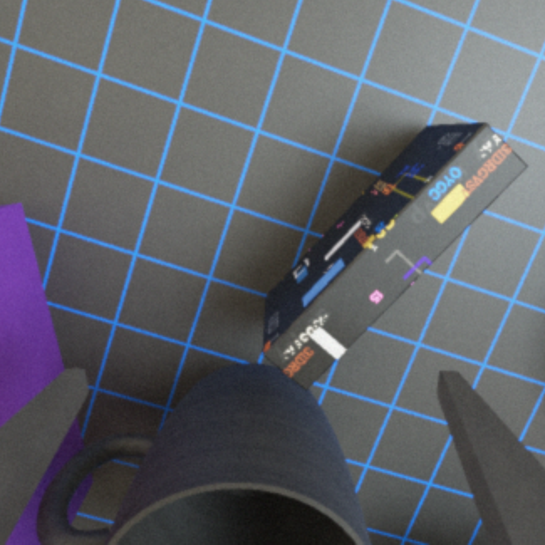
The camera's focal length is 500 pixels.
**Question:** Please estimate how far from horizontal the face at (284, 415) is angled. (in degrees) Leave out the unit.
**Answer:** 86

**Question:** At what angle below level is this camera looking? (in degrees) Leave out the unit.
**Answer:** 74

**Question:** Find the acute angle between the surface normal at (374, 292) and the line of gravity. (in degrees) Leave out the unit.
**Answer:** 0

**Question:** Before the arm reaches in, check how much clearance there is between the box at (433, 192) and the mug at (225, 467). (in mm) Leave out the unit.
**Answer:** 16

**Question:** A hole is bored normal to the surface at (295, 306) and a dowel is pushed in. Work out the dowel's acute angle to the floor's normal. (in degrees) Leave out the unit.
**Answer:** 90

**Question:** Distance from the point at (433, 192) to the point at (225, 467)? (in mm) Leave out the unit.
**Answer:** 107

